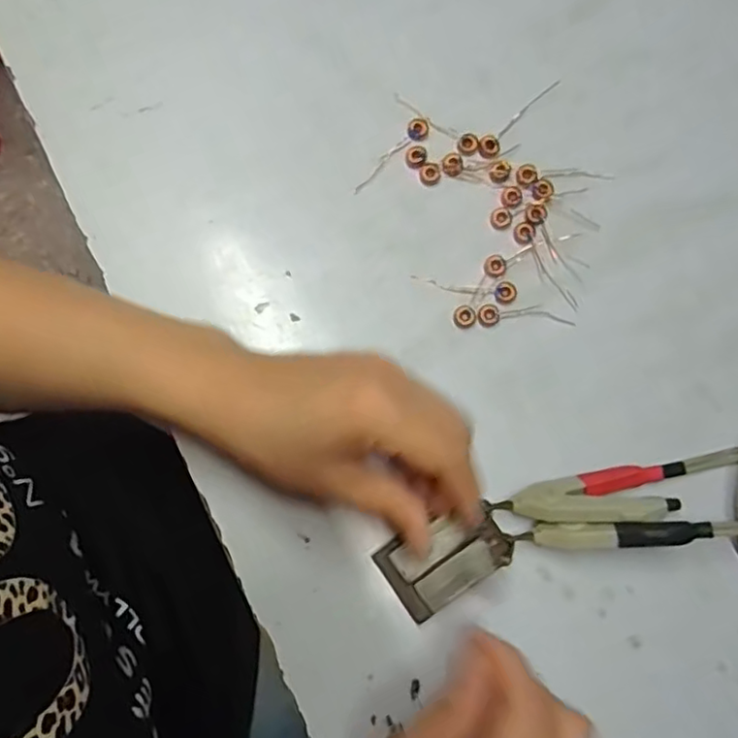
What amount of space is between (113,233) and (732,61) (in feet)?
1.353

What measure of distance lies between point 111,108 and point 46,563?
11.32 inches

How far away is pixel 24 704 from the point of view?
196mm

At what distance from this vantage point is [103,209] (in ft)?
1.238

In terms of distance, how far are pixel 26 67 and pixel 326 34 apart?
19.0 cm

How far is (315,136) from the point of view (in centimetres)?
39.5

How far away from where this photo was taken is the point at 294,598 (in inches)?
13.12

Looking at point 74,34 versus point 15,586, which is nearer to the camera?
point 15,586

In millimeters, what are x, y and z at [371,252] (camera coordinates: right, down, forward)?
(2, -70, 380)

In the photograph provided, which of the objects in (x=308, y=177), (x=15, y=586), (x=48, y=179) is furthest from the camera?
(x=48, y=179)

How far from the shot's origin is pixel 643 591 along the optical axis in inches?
13.53

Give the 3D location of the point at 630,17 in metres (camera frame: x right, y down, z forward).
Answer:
(0.171, -0.230, 0.426)

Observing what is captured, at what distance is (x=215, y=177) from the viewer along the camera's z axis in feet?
1.266

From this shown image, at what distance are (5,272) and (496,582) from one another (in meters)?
0.292

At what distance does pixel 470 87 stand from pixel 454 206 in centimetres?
8.1

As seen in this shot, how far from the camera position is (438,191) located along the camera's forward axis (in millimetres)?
392

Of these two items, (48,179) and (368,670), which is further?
(48,179)

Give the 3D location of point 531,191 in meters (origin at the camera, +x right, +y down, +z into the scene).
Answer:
(0.099, -0.108, 0.390)

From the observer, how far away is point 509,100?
0.404m

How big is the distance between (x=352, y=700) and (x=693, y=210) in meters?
0.350

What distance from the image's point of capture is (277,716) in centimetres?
42.8

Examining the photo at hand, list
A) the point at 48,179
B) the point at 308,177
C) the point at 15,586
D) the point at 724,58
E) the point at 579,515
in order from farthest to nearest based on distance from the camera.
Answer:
the point at 48,179, the point at 724,58, the point at 308,177, the point at 579,515, the point at 15,586

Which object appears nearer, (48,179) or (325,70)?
(325,70)
